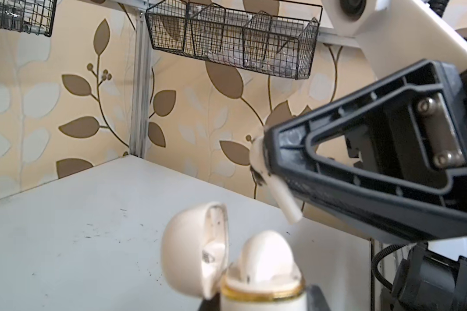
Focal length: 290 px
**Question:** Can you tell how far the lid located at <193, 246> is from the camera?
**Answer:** 7.3 cm

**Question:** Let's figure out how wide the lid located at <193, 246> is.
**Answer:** 1.9 cm

